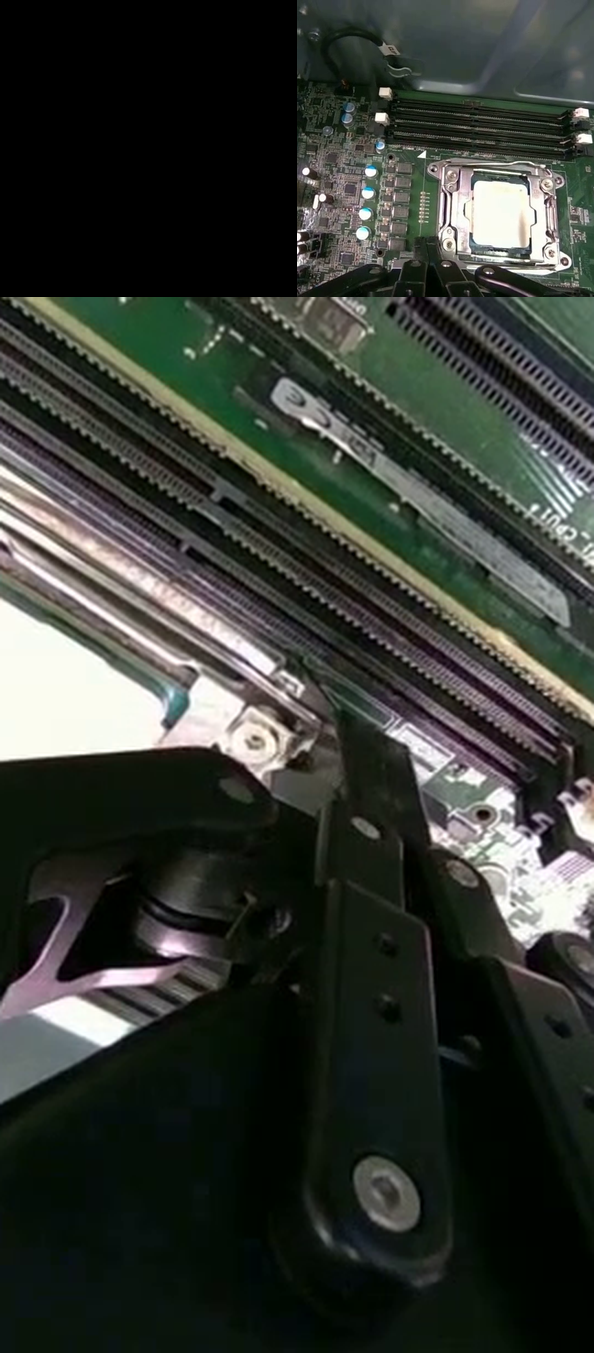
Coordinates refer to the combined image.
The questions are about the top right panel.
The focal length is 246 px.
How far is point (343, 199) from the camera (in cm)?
17.3
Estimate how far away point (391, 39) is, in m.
0.15
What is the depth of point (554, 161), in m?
0.19
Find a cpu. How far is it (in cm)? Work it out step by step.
Position in the image: (503, 213)
Opposite edges: (497, 246), (502, 181)
Size in pixels = √((502 − 497)² + (246 − 181)²) = 65 px
Real size ≈ 4.4 cm
Depth = focal length × real size ÷ size in pixels = 246 × 4.4 ÷ 65 = 16.7 cm
